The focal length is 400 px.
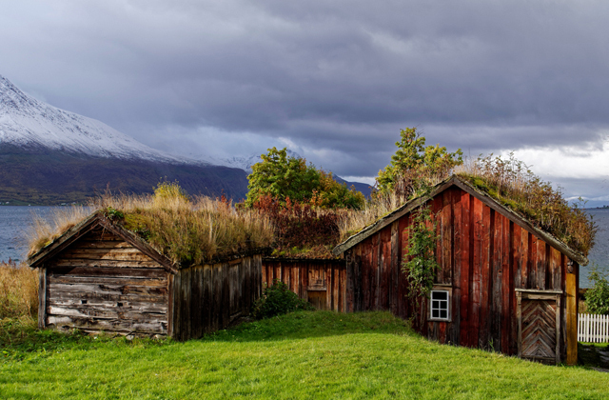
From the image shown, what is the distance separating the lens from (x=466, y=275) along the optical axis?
15.1 meters

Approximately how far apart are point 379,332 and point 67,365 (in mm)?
8307

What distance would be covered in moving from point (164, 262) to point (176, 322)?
167 cm

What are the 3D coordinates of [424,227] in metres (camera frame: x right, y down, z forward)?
(4.52, 1.02, 15.00)

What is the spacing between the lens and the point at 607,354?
1959 cm

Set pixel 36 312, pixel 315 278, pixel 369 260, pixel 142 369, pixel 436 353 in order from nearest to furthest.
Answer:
pixel 142 369, pixel 436 353, pixel 36 312, pixel 369 260, pixel 315 278

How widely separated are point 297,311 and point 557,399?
9.44m

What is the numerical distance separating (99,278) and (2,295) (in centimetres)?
585

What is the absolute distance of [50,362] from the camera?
8.95m

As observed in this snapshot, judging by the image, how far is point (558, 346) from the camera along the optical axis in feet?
47.2

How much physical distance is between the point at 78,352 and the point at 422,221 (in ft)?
38.2

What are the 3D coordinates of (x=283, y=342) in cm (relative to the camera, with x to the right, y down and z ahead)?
(-58, 382, 1073)

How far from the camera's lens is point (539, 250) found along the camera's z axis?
14.4 metres

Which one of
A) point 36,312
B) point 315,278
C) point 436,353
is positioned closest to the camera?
point 436,353

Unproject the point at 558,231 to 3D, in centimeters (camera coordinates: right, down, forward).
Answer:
(936, 118, 1475)

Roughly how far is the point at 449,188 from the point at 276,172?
34302mm

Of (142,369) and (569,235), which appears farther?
(569,235)

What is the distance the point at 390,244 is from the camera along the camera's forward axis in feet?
51.4

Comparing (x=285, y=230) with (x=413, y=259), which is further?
(x=285, y=230)

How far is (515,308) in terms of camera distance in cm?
1469

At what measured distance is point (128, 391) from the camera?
24.0 ft

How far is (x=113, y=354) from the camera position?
31.4 ft

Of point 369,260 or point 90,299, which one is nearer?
point 90,299
